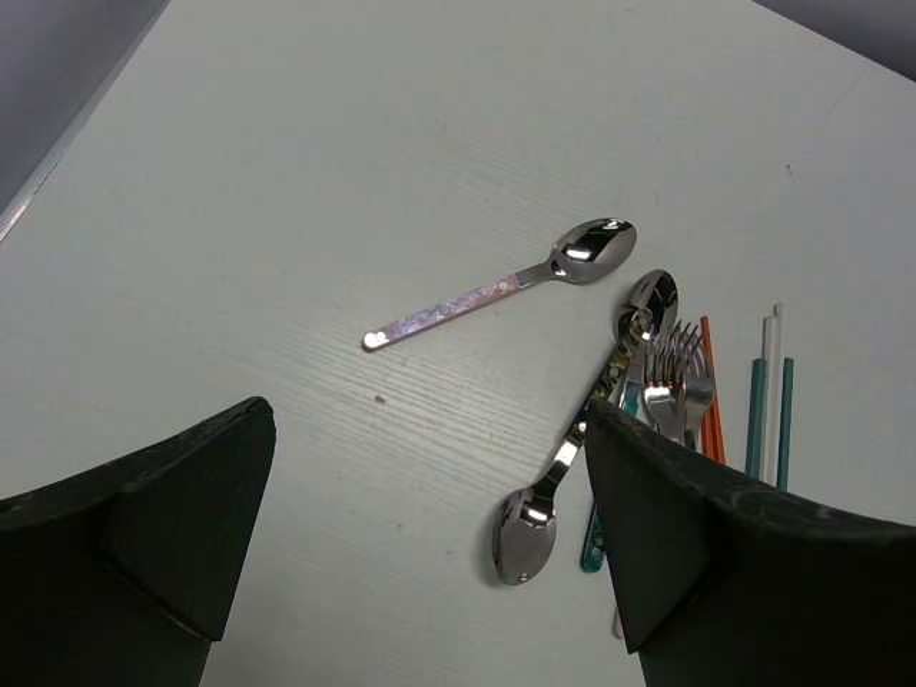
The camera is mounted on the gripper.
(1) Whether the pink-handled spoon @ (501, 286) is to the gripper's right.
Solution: Yes
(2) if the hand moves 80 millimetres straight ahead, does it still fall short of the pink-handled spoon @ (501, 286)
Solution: Yes
